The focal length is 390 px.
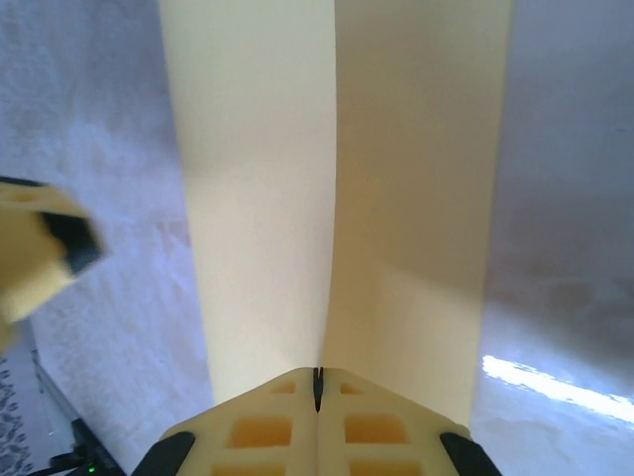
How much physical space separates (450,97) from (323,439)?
0.087m

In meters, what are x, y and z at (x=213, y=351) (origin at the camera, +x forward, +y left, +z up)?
(0.216, 0.058, -0.061)

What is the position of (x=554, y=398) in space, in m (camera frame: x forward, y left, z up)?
(0.099, -0.061, -0.040)

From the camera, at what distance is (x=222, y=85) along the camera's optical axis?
0.164 meters

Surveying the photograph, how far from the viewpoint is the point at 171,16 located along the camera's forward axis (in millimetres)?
178

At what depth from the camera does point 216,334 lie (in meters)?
0.211

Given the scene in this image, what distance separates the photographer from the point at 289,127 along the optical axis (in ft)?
0.468

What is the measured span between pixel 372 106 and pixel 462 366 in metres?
0.082

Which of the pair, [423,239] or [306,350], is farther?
[306,350]

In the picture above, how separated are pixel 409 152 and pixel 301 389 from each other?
0.235 ft

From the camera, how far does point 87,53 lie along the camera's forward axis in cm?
24.8

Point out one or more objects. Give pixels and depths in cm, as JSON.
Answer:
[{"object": "paper", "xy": [258, 179], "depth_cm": 16.1}]

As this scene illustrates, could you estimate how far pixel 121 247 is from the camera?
27.8 centimetres

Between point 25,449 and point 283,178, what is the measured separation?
0.774 m

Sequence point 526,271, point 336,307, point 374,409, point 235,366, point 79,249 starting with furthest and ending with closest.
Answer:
point 235,366
point 336,307
point 79,249
point 526,271
point 374,409

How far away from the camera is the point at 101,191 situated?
28.1cm

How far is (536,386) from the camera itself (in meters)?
0.102

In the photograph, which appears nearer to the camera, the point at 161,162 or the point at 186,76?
the point at 186,76
